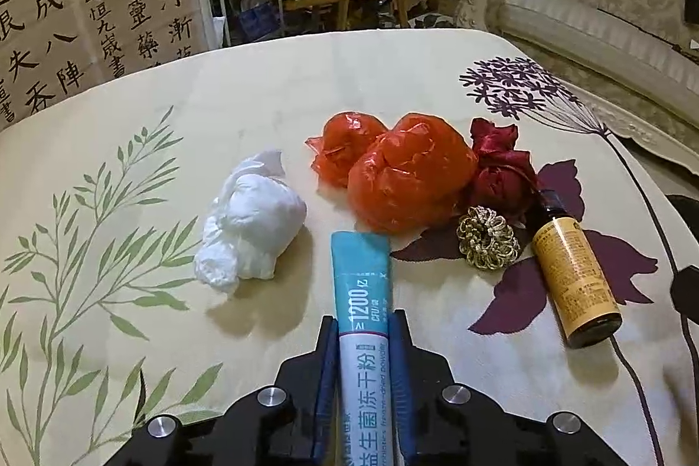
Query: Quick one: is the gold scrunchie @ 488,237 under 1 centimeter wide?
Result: no
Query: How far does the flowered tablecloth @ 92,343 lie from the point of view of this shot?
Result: The flowered tablecloth @ 92,343 sits about 12.3 centimeters away.
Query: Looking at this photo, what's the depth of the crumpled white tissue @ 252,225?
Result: Around 12.7 centimeters.
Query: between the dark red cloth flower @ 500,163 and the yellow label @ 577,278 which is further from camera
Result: It's the dark red cloth flower.
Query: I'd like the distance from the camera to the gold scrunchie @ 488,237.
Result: 14.1 centimeters.
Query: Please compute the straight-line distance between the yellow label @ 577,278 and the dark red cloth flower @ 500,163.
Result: Roughly 6.1 centimeters.
